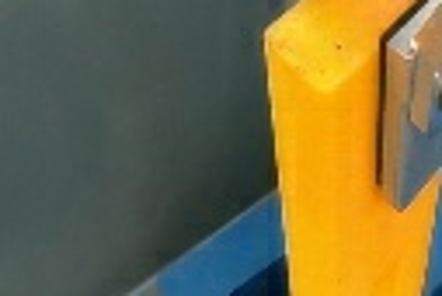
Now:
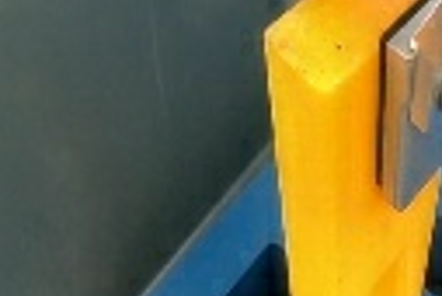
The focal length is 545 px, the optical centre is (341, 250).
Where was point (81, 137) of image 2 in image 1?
[143, 100]
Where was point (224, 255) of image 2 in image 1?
[248, 247]
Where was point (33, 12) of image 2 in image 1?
out of view
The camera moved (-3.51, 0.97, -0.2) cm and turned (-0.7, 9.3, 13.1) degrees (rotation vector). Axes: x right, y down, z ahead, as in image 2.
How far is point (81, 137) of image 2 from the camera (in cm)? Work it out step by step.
Match in image 1: (143, 100)
Lens distortion: small, but non-square pixels can throw off triangulation
Depth: about 28.5 cm
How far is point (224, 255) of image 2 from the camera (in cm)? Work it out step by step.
Match in image 1: (248, 247)
Lens distortion: small
Corrected for the turn = (248, 247) rotated by (0.7, -9.3, -13.1) degrees = (155, 273)
Shift in x = 155 - 224 = -69 px
Pixels from centre = 155 - 341 = -186 px
Depth = (focal length * move right - pixels from centre * move ahead) / shift = (545 * (-3.51) - (-186) * (-0.2)) / (-69) = (-1912.95 - 37.2) / (-69) = -1950.15 / (-69) = 28.3 cm
